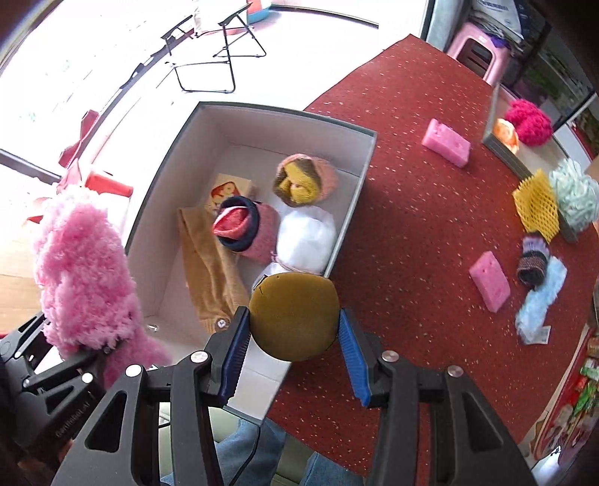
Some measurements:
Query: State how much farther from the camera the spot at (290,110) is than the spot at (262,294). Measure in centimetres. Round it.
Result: about 8 cm
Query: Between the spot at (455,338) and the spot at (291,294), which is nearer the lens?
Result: the spot at (291,294)
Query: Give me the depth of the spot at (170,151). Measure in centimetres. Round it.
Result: about 21 cm
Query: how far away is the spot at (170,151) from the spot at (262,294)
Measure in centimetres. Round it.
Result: about 20 cm
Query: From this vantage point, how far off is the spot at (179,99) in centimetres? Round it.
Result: about 105 cm
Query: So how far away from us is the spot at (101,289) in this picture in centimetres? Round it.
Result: about 10 cm
